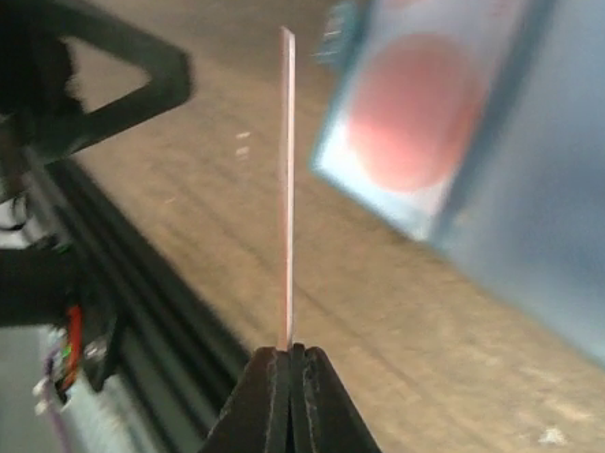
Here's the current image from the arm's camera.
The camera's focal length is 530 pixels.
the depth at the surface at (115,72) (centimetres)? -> 41.4
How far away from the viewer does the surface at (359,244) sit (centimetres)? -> 20.8
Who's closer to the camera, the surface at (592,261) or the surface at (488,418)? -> surface at (592,261)
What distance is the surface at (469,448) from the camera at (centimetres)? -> 17.0
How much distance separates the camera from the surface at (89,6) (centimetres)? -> 15.6
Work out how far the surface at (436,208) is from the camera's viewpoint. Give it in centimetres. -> 17.0
